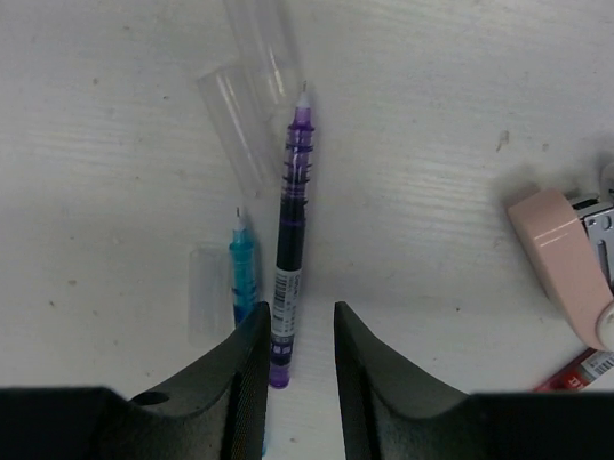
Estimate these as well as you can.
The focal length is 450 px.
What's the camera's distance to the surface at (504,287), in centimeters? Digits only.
17.4
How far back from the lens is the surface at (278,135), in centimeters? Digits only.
15.3
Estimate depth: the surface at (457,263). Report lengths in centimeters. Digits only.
17.0
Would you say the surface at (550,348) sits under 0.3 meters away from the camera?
Yes.
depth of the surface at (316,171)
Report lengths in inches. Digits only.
6.2
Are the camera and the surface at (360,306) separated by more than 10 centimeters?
Yes.
